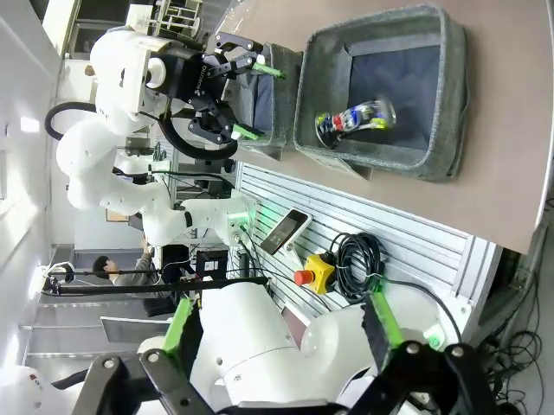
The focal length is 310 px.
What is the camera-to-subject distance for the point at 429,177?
0.372 metres

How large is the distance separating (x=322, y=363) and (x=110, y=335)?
2.899ft

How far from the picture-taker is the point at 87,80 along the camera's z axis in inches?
178.22

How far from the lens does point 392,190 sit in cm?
46.7

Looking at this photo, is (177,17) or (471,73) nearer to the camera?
(471,73)

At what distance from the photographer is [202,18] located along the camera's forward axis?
3.993 meters

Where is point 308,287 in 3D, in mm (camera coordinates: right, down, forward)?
(90, 205, 853)

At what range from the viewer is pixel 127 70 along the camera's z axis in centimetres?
30.4

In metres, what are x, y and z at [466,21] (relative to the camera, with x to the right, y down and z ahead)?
(0.269, -0.274, 0.320)

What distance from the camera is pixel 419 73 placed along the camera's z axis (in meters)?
0.399

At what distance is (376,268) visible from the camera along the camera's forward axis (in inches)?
24.31

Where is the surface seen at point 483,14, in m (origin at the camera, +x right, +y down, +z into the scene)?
(0.284, -0.275, 0.293)

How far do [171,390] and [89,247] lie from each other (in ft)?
21.219

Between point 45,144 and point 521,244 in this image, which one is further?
point 45,144

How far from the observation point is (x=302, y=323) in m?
0.807

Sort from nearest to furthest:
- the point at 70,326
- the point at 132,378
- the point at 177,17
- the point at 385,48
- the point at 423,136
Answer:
the point at 132,378 < the point at 423,136 < the point at 385,48 < the point at 70,326 < the point at 177,17

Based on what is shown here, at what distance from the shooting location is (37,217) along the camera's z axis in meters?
3.915

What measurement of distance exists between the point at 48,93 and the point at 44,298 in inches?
129.15

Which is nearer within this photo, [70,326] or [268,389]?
[268,389]

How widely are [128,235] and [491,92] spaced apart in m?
6.336

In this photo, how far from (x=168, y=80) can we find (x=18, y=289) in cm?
422.4

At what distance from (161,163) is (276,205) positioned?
5.430ft

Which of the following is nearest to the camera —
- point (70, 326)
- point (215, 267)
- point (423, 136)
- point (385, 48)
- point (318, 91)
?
point (423, 136)
